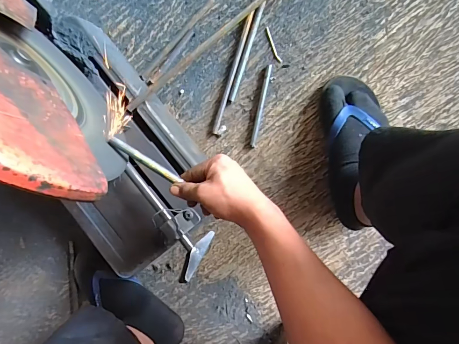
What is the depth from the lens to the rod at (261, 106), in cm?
60.3
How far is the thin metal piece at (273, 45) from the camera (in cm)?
60.0
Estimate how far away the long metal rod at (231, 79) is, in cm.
61.2
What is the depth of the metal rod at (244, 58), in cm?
60.7
